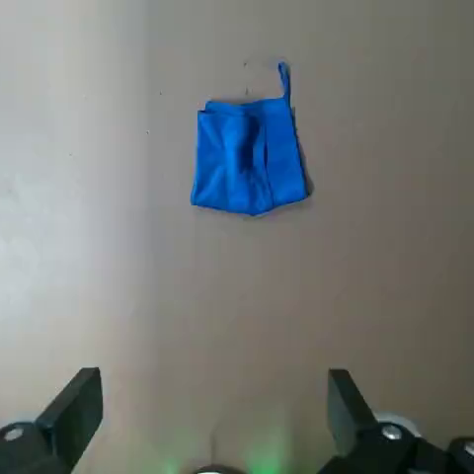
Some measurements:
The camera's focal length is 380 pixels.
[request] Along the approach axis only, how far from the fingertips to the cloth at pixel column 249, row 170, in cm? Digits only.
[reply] 39.0
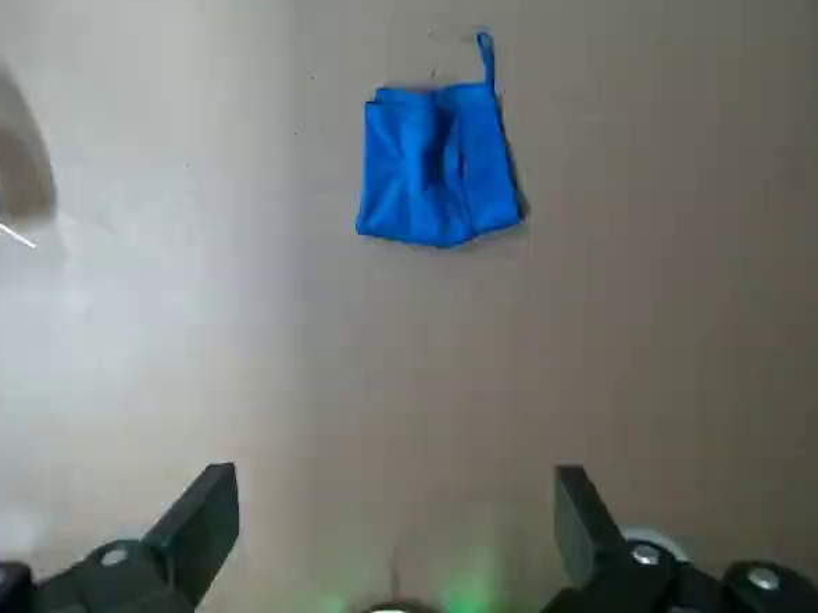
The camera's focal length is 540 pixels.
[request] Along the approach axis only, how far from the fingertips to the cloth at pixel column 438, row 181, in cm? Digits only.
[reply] 39.0
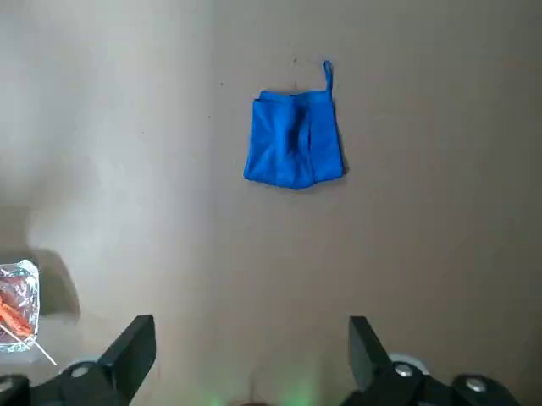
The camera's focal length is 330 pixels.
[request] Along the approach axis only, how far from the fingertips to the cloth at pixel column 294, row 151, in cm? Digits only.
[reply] 39.1
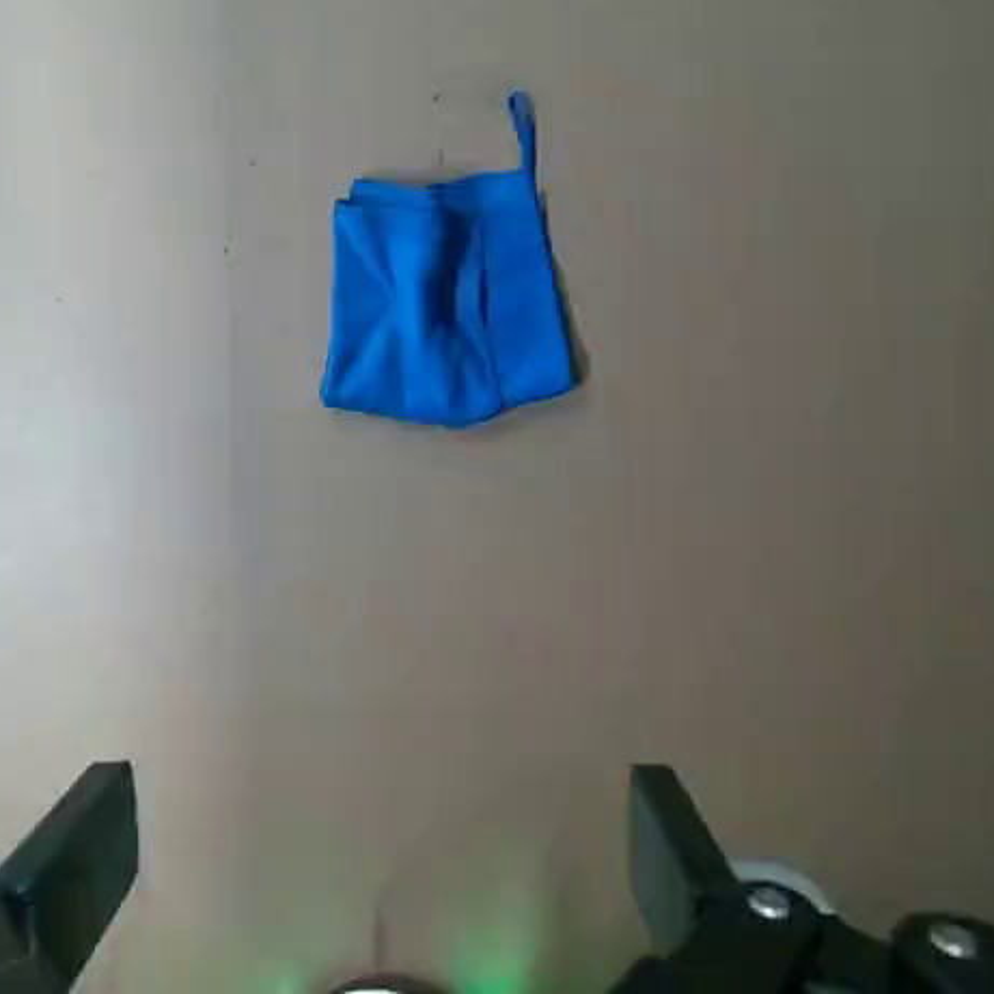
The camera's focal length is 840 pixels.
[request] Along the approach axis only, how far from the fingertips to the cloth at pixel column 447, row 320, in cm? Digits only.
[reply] 39.0
